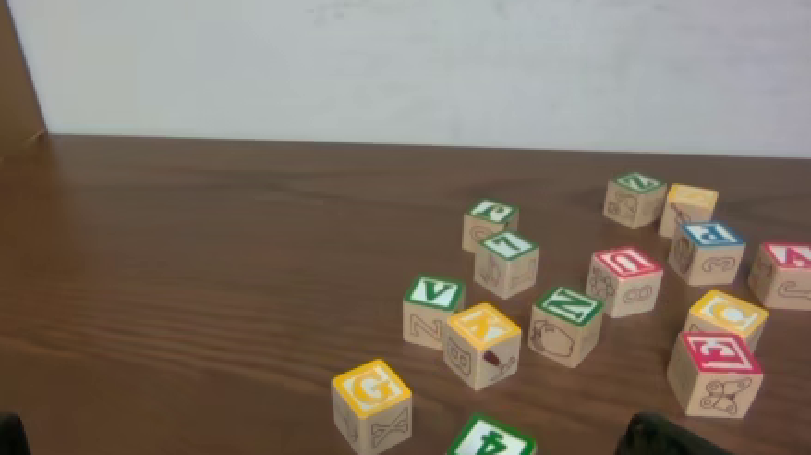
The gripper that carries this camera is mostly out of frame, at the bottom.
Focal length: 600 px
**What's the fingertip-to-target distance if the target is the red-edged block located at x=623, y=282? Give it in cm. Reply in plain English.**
The gap from the gripper tips to the red-edged block located at x=623, y=282 is around 31 cm.

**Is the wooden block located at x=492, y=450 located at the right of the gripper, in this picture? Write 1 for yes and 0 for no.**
1

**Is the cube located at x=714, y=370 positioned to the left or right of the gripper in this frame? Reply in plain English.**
In the photo, the cube located at x=714, y=370 is found to the right of the gripper.

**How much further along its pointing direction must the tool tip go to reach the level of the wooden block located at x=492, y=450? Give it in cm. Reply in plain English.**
Along where the gripper points, the separation between its tips and the wooden block located at x=492, y=450 is 12 cm.

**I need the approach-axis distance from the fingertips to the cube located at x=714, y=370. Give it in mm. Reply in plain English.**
The forward distance from the fingertips along the gripper's pointing direction to the cube located at x=714, y=370 is 157 mm.

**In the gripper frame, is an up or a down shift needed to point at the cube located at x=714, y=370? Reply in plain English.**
In gripper coordinates, the vertical direction toward the cube located at x=714, y=370 is down.

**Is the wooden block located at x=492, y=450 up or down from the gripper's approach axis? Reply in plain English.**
To aim directly at the wooden block located at x=492, y=450, the end effector must shift, in its own frame, down.

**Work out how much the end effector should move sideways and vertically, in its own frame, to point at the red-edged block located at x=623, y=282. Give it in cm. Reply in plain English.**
To center the red-edged block located at x=623, y=282 on the tool axis, the gripper moves 18 cm right and 11 cm down.

